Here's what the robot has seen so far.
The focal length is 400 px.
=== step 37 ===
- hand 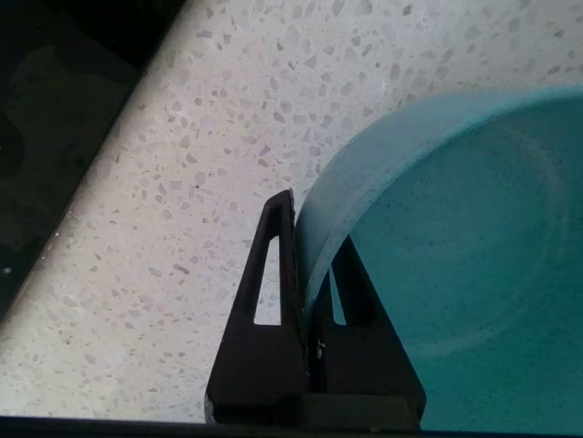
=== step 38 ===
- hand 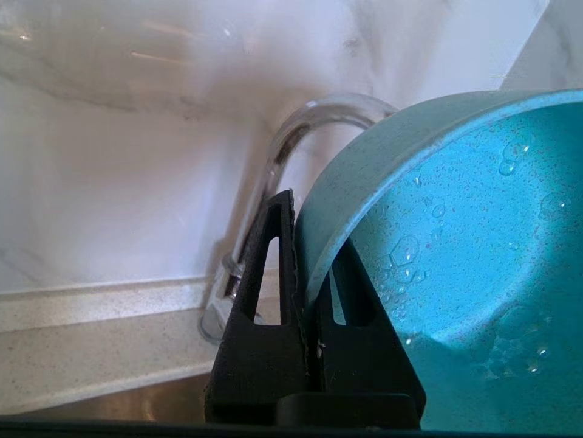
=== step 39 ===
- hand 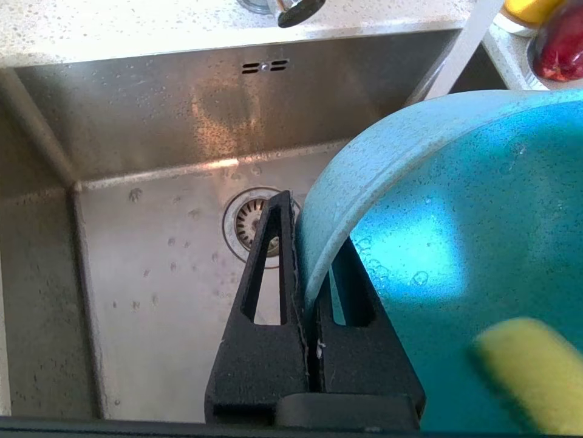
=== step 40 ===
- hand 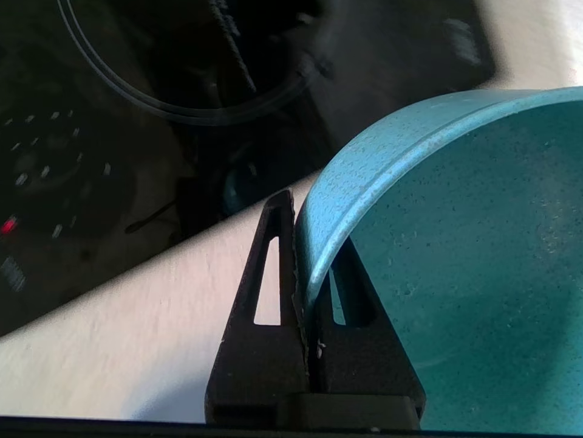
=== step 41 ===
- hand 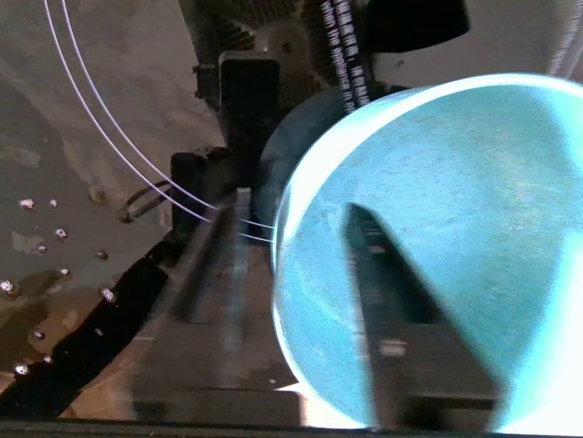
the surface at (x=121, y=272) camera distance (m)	0.191
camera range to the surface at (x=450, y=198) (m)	0.165
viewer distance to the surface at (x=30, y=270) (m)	0.179
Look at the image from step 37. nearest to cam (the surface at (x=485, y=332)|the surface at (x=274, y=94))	surface at (x=274, y=94)
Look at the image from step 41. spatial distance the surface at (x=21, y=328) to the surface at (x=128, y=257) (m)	0.063
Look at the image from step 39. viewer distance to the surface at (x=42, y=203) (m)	0.367
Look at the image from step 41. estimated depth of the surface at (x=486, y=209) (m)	0.163
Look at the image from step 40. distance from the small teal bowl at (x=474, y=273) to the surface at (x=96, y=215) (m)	0.248
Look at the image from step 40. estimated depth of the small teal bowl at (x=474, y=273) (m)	0.181
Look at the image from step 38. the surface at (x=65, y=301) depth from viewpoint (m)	0.429
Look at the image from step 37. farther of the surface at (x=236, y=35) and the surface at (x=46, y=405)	surface at (x=46, y=405)
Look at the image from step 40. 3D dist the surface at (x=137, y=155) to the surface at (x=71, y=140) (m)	0.049
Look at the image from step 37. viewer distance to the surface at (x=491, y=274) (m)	0.173
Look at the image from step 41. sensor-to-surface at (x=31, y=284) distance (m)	0.180
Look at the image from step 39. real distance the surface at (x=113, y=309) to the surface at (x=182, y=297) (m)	0.082
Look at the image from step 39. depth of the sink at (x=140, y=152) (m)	0.474
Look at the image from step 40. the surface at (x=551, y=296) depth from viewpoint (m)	0.178
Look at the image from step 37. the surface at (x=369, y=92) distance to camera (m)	0.138
